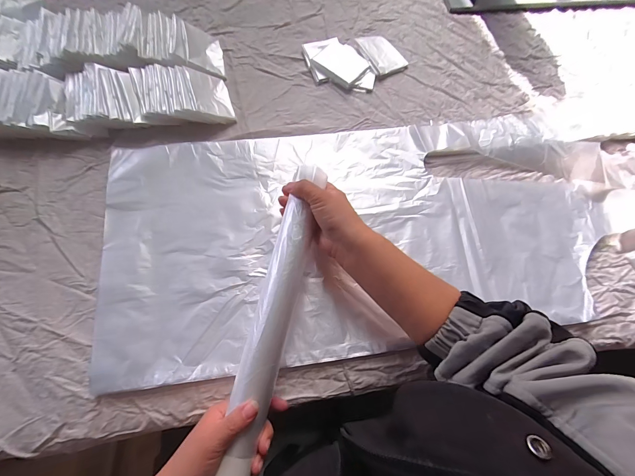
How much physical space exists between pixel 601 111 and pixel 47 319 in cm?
83.0

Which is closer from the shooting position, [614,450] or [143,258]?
[614,450]

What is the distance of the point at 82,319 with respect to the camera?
1.163ft

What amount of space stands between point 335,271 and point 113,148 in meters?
0.35

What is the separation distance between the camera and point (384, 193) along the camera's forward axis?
43.0cm

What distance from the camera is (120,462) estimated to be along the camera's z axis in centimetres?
63.4

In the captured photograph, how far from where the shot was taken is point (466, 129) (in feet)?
1.53

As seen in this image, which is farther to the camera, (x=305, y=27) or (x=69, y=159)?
(x=305, y=27)

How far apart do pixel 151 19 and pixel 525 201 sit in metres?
0.62

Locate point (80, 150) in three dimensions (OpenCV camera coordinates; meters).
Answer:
(-0.336, -0.124, 0.434)

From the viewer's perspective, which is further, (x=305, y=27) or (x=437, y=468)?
(x=305, y=27)

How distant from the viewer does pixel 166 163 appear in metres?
0.42

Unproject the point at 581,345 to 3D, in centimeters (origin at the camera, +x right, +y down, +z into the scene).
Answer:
(21.0, 8.6, 24.4)

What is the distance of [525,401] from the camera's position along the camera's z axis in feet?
0.72

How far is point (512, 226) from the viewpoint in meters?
0.42

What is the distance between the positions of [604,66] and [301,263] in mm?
662

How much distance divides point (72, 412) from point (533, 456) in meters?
0.41

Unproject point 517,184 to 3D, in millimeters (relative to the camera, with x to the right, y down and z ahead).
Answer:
(289, -78, 441)

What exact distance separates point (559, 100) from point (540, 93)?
0.03 metres

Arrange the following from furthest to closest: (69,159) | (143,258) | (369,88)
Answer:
1. (369,88)
2. (69,159)
3. (143,258)

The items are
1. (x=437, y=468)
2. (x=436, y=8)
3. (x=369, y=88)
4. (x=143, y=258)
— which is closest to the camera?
(x=437, y=468)

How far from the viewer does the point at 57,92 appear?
0.42 meters

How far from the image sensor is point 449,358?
27.1 cm
